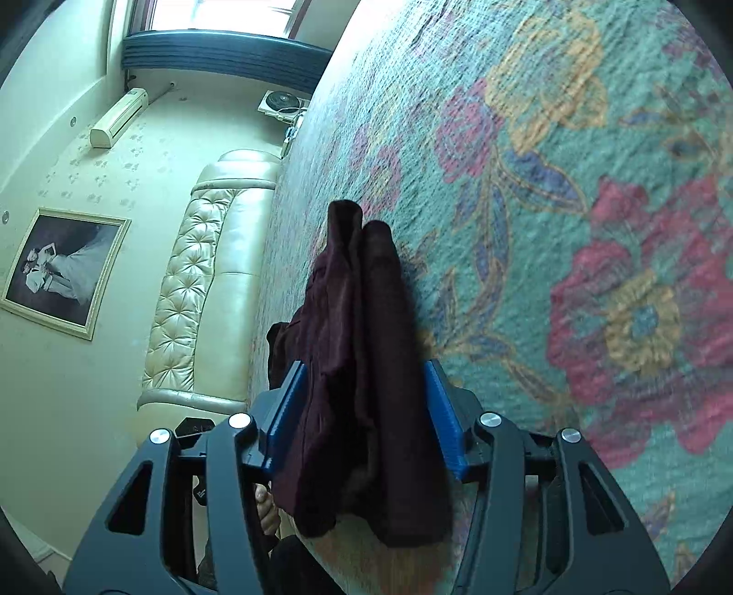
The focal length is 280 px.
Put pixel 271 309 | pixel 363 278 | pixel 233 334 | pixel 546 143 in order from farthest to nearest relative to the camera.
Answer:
pixel 233 334 → pixel 271 309 → pixel 363 278 → pixel 546 143

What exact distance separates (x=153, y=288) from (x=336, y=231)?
6.565ft

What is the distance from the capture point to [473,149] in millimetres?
125

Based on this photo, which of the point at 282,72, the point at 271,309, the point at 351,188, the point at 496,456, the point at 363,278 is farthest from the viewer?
the point at 282,72

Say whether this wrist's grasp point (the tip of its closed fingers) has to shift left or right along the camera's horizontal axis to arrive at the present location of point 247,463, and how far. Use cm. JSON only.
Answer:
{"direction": "left", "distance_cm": 3.5}

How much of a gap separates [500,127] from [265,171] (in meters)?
2.043

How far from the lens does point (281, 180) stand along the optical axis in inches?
60.44

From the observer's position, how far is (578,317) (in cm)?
7.1

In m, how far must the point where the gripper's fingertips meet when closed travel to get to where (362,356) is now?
0.012

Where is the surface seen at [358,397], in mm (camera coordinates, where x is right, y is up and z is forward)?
(-4, -46, 127)

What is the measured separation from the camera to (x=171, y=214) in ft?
5.793

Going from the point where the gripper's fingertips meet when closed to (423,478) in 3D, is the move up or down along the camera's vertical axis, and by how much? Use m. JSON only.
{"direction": "down", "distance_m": 0.041}

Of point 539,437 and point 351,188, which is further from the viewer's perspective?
point 351,188

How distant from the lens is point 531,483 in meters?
0.073

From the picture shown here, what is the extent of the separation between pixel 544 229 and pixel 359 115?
33.5cm

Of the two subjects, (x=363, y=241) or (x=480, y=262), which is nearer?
(x=480, y=262)

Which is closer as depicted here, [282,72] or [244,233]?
[244,233]

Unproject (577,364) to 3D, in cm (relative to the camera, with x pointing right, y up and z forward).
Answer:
(6.6, -2.0, 6.9)

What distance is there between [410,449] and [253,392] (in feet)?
3.624

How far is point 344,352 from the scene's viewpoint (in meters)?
0.133

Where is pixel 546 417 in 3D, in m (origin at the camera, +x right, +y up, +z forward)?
(0.060, -0.040, 0.074)

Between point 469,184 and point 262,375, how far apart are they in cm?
87.4

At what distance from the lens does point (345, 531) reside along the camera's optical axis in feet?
0.609

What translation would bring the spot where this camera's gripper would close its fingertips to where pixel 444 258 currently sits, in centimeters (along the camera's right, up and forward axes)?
(3.9, 5.7, 1.1)

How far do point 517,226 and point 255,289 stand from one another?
57.41 inches

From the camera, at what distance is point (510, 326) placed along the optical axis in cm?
9.7

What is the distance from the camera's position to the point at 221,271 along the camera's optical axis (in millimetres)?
1427
